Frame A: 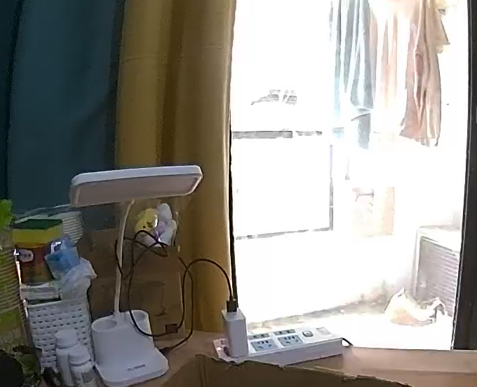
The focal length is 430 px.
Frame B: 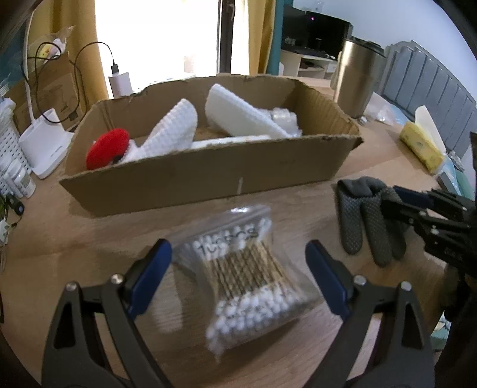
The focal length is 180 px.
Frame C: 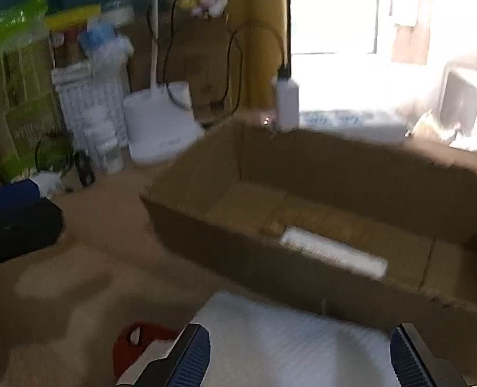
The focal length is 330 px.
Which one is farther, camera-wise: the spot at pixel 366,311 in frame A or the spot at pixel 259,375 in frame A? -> The spot at pixel 366,311 in frame A
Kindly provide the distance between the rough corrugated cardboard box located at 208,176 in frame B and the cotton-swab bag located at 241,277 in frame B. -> 0.2 ft
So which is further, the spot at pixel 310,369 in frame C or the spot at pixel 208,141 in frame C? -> The spot at pixel 208,141 in frame C
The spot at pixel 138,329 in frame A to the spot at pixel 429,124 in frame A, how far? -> 4.9 ft
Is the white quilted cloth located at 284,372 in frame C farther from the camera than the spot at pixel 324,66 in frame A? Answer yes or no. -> No
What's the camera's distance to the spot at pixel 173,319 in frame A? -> 2.3 ft
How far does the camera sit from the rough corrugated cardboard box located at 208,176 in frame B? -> 0.4 ft
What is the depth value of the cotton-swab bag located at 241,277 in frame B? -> 0.3 ft
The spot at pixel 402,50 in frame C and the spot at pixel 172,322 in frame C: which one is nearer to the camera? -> The spot at pixel 172,322 in frame C
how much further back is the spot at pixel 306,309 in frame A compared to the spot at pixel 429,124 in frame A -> 1.8 ft
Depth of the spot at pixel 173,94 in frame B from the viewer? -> 0.6 ft
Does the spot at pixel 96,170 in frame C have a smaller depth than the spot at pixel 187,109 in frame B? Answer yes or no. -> No
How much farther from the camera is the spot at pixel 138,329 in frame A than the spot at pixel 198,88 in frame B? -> 1.4 ft
